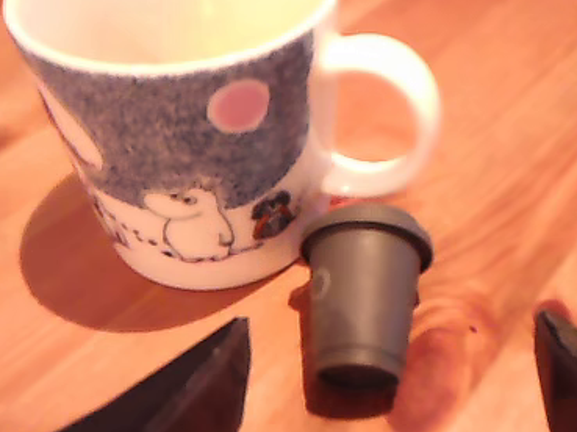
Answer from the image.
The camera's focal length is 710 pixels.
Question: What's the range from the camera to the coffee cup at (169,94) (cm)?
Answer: 15.3

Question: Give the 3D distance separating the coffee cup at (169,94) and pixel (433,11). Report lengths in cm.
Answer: 20.4

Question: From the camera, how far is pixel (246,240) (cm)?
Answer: 19.3

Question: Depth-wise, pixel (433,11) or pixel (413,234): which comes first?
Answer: pixel (413,234)

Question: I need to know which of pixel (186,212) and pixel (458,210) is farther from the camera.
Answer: pixel (458,210)

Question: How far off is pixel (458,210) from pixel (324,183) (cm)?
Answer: 5.3

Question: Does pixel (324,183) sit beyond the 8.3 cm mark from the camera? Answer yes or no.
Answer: yes

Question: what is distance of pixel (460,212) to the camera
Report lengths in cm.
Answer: 22.8

